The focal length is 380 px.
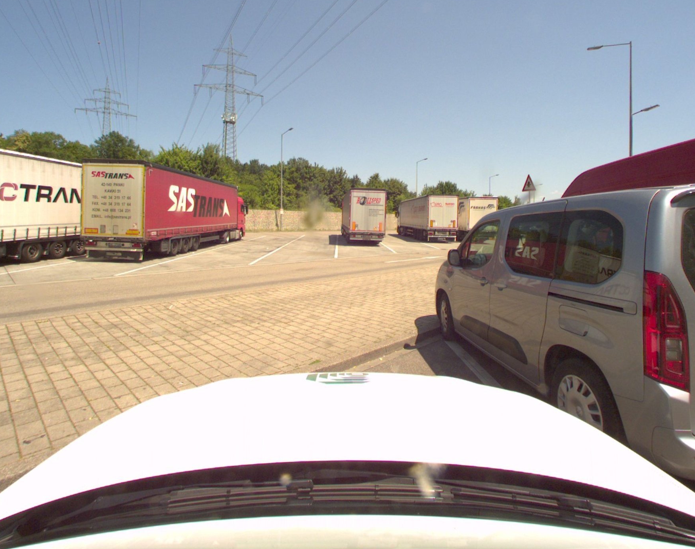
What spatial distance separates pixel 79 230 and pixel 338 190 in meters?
45.9

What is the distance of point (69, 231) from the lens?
1593 cm

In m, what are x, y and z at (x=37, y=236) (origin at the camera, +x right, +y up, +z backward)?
(-12.00, 1.46, -14.25)

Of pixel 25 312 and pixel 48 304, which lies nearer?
pixel 25 312

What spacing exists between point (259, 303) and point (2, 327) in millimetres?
3594

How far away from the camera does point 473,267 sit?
456 centimetres

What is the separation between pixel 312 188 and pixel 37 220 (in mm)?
43431

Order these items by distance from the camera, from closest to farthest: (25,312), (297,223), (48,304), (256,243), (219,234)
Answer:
(25,312), (48,304), (219,234), (256,243), (297,223)

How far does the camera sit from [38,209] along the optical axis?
1408 cm

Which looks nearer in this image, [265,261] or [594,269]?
[594,269]

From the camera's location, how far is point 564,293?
2.70 metres

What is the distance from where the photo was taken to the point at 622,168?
5.69m

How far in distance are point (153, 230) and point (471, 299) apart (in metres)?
14.6

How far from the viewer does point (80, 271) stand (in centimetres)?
1272

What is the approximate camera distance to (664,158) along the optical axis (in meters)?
4.90

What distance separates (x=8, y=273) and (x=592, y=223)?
610 inches

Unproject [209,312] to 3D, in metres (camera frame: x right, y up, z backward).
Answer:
(-2.28, -0.59, -6.30)

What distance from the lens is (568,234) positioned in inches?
123

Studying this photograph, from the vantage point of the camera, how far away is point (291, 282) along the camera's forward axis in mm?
10431

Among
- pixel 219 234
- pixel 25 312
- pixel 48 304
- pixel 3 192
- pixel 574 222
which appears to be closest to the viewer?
pixel 574 222

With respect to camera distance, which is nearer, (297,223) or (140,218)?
(140,218)

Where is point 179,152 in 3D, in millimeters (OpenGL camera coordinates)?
(-19375, 13735, -41914)

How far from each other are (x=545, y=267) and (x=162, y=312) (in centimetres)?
558
